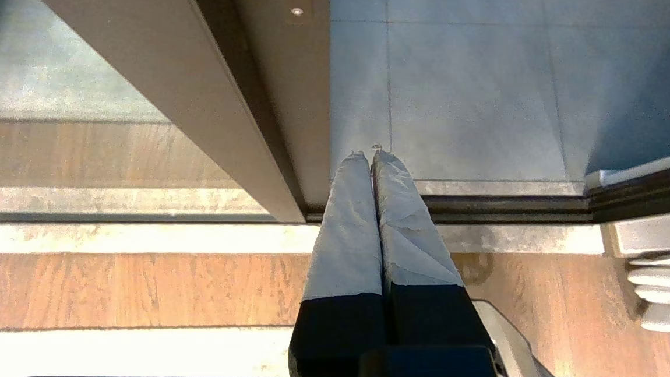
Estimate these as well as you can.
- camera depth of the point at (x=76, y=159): 129.0 cm
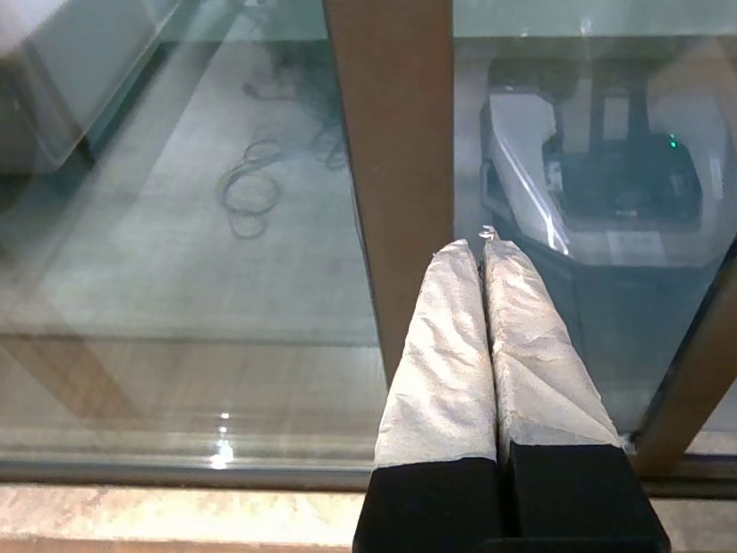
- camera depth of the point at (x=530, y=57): 43.9 cm
